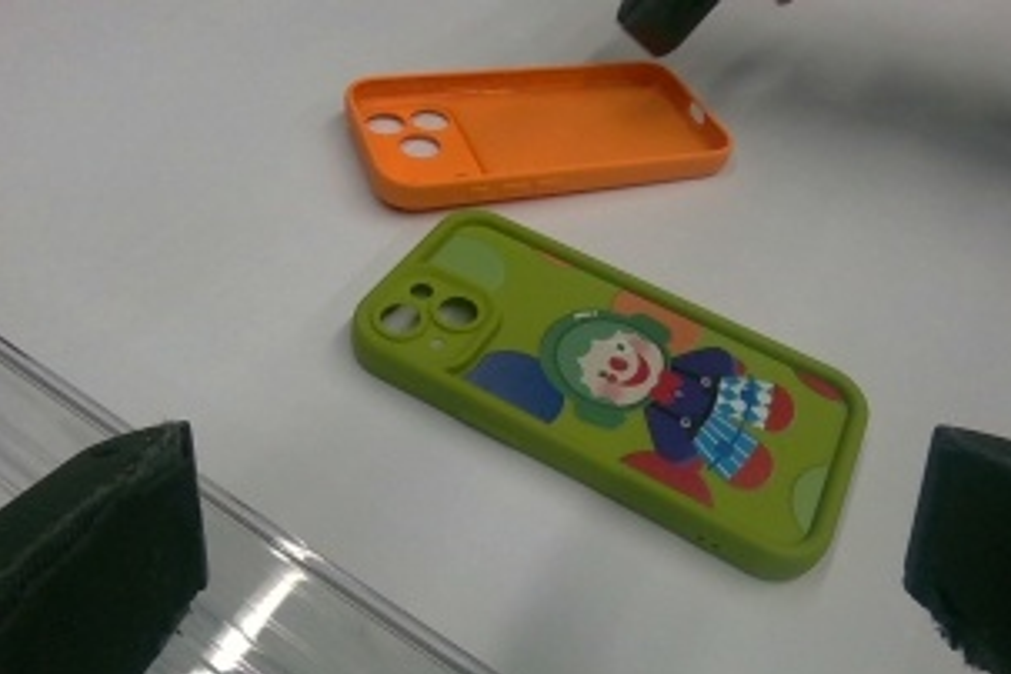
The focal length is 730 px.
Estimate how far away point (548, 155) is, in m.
0.30
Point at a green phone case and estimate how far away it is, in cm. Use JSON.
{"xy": [695, 418], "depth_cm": 21.0}
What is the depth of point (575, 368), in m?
0.22
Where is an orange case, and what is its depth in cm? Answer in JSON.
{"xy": [472, 138], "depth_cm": 29.9}
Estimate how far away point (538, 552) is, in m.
0.19
